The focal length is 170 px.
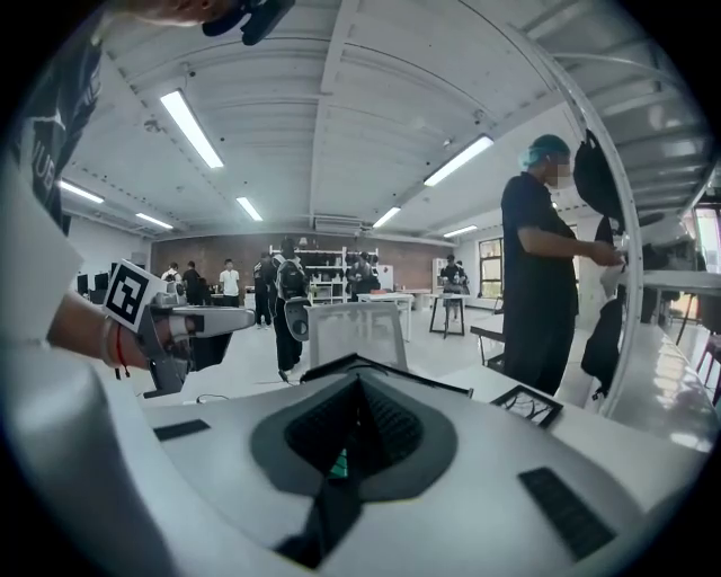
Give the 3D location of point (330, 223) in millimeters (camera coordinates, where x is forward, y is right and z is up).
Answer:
(4566, -924, 1874)

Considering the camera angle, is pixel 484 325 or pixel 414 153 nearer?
pixel 484 325

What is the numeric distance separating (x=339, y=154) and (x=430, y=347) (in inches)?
130.77

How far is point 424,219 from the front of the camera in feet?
15.444

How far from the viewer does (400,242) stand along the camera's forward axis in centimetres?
524.5

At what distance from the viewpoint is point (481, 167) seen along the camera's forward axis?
2156 millimetres

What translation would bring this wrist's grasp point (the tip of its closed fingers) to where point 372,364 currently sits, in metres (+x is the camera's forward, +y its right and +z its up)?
(0.220, 0.025, -0.099)

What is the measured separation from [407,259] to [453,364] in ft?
12.672

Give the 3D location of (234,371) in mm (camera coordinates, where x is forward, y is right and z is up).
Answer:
(1688, -1594, -1013)

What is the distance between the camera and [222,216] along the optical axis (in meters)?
3.688

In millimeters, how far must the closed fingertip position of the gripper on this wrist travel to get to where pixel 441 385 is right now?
210

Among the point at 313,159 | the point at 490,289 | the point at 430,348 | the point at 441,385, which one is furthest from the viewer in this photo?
the point at 490,289

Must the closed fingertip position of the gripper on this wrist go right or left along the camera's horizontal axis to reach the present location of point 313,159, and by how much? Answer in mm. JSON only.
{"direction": "left", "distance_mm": 687}

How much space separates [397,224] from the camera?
5003 millimetres

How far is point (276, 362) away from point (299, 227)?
152.95 inches

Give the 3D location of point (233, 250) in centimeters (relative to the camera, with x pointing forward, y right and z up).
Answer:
(422.9, -382.5, 115.6)

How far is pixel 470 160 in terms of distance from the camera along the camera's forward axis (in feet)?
6.750

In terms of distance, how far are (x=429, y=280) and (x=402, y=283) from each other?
1.015 metres

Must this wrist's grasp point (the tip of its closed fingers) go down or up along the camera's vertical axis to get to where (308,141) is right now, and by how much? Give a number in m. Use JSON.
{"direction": "up", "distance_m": 2.099}

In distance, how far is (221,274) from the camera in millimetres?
3209

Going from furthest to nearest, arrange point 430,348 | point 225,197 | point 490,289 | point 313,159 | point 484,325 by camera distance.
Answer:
point 490,289
point 225,197
point 430,348
point 313,159
point 484,325

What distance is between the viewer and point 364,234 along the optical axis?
496.5 centimetres

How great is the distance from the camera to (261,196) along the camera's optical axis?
311.7 cm

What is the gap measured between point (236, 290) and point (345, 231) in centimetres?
328.6

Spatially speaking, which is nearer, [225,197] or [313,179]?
[313,179]

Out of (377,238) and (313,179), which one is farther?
(377,238)

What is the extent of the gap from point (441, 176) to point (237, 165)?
10.549 ft
